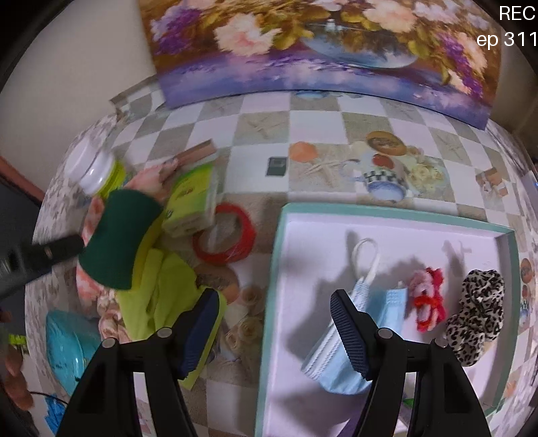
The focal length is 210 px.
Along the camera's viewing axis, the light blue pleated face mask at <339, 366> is 12.4 cm out.
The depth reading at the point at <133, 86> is 25.6 cm.
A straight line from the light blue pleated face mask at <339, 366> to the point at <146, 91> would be 50.8 cm long.
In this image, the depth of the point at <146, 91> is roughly 27.6 cm.
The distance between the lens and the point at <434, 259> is 15.4 cm.
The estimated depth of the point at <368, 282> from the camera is 14.4 cm.
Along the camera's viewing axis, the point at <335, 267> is 16.6 cm out.
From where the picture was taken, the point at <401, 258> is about 16.0 cm away.
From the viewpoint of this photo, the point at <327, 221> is 17.6 cm away.
